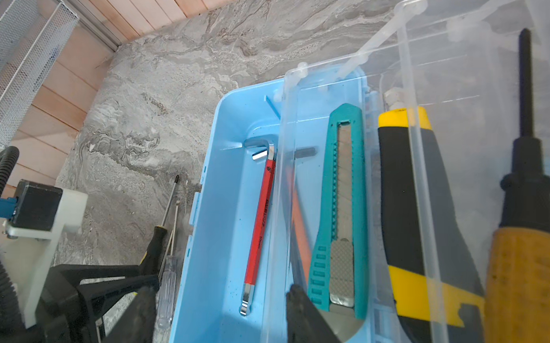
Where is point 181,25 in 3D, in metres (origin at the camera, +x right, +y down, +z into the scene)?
(-0.210, -0.310, 0.547)

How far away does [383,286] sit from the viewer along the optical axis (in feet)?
0.586

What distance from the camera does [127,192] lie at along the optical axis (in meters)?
0.418

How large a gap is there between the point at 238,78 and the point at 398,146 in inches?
11.16

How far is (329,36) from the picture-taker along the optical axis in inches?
14.59

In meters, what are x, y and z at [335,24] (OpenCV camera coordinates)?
(0.078, -0.188, 0.373)

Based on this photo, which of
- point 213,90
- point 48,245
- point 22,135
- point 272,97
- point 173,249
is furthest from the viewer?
point 22,135

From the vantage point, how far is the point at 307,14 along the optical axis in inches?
15.82

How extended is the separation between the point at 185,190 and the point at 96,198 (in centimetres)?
22.3

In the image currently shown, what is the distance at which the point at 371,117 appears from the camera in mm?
223

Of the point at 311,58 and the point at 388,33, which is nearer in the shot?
the point at 388,33

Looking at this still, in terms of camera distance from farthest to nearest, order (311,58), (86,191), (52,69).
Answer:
(52,69)
(86,191)
(311,58)

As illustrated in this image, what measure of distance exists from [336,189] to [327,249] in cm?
4.1

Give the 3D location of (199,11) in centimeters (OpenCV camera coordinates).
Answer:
(-17.5, -35.1, 56.9)

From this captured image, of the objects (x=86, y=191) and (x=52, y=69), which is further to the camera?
(x=52, y=69)

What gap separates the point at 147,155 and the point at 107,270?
23.2cm

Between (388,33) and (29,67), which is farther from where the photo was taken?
(29,67)

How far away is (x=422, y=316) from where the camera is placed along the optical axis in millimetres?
158

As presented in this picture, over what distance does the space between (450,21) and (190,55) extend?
424 millimetres

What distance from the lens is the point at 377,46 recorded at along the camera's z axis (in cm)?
21.6

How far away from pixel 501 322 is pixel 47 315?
0.806ft

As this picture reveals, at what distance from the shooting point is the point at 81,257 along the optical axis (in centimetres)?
40.6

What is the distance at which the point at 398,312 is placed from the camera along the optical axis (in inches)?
6.49
